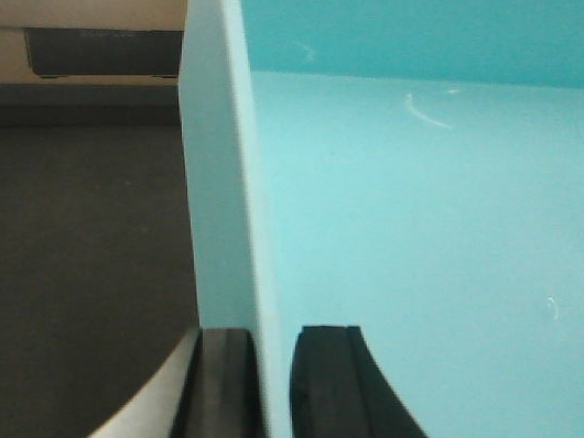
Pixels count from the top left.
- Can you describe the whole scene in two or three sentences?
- A close-up view shows a smooth, pale turquoise container-like object filling the right side, with its raised edge running down the picture. Two dark gripper fingers reach in from the bottom, one on each side of that edge. On the left is a dark brownish-grey surface, with a beige area containing a dark rectangular shape at the top.
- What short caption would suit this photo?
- Gripper over a turquoise wall
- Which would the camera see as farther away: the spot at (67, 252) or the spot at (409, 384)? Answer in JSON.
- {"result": "spot at (67, 252)"}
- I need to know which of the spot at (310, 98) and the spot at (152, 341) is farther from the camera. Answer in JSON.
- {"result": "spot at (152, 341)"}
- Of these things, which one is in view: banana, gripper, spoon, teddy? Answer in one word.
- Gripper
